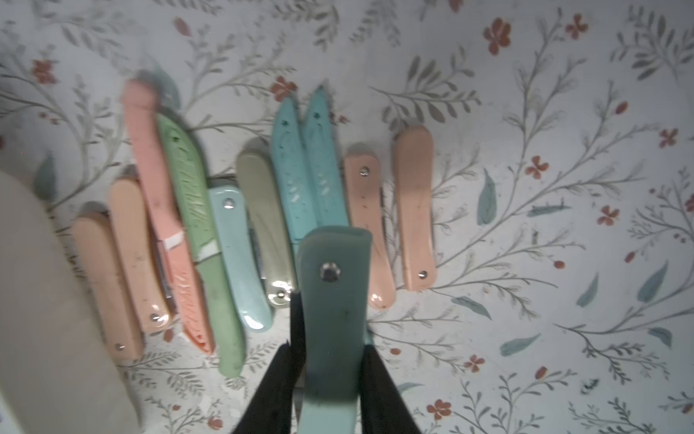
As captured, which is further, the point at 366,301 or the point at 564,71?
the point at 564,71

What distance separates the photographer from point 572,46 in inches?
6.24

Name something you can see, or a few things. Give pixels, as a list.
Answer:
- teal folding fruit knife (335,291)

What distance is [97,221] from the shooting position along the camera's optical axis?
0.14 meters

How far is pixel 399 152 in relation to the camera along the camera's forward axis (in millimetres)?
155

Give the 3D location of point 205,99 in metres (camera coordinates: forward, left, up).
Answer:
(0.146, 0.085, 0.066)

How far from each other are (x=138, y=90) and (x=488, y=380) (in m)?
0.30

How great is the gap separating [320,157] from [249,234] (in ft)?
0.21

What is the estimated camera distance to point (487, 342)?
200 mm

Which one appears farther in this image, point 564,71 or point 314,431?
point 564,71

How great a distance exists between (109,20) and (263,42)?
0.09m

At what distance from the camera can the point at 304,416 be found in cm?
8.7

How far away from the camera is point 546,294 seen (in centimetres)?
19.5

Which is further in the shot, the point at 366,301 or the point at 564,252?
the point at 564,252

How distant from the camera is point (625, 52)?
0.16m

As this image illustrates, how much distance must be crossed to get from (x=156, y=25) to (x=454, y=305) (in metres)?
0.25

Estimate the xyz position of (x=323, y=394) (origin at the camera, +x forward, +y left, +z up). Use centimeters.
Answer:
(8.5, 0.8, -5.5)

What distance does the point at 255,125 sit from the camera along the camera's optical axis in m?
0.15
